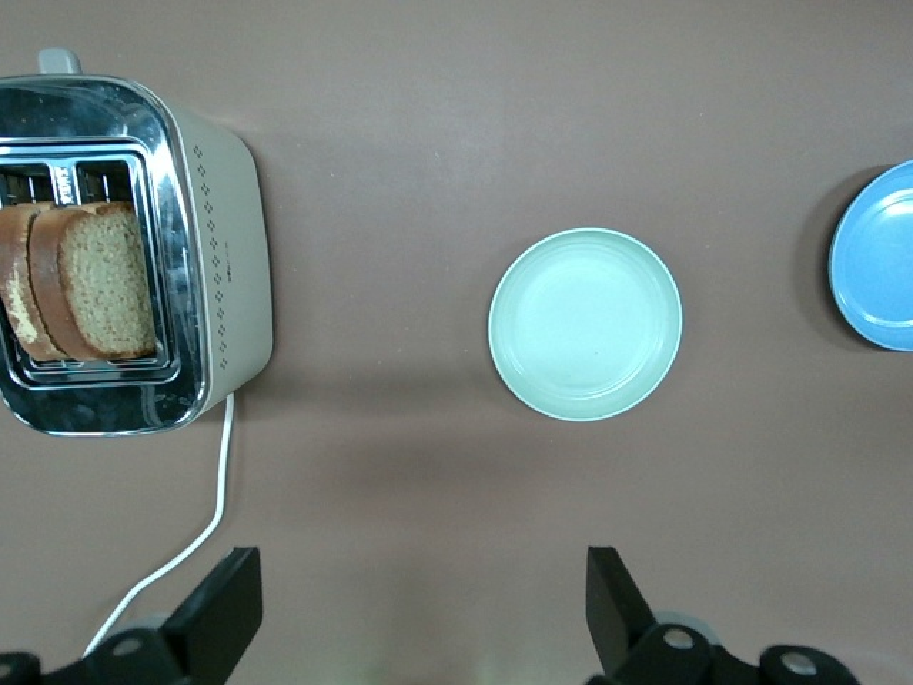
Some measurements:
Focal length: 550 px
Prompt: Image-frame direction for moving the toaster at x=87, y=139 into line with the gripper: left or right?
Response: right

Prompt: Tell me whether the bread slice at x=87, y=264 needs to go down or up in the image to reach the toaster at x=87, y=139.
Response: up

Prompt: Horizontally, is the gripper to the left or right of the bread slice at x=87, y=264 in the frame?
Response: right

Prompt: If the gripper were moved 100mm forward, would its fingertips pass beyond the toaster at x=87, y=139?
Response: no

Prompt: Advancing 280mm: do the gripper fingertips pass the bread slice at x=87, y=264?
Response: yes

